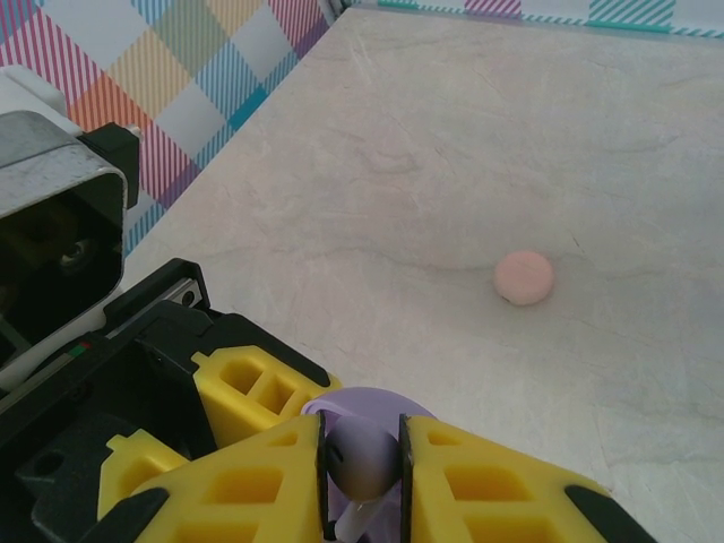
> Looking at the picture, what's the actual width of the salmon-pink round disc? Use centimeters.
4.8
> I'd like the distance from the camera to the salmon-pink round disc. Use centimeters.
38.4
